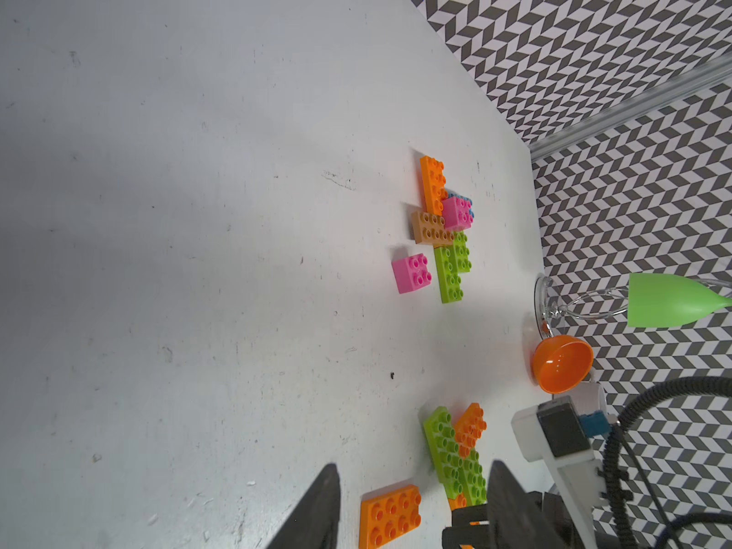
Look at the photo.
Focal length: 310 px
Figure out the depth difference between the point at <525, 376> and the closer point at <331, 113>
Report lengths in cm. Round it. 22 cm
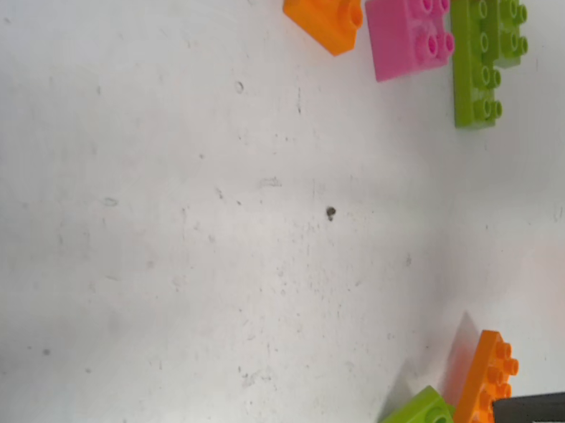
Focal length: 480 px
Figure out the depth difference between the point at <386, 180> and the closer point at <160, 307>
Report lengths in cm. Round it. 9 cm
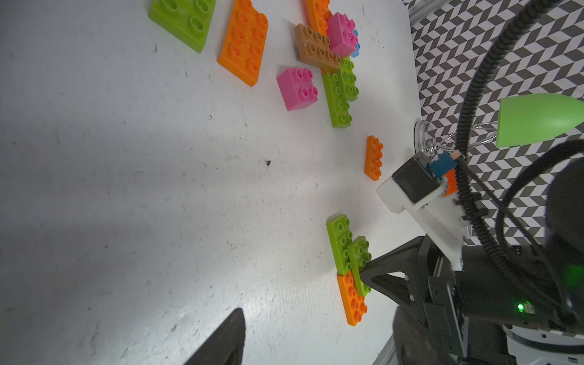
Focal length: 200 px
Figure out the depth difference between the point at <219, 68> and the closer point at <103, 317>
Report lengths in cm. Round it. 6 cm
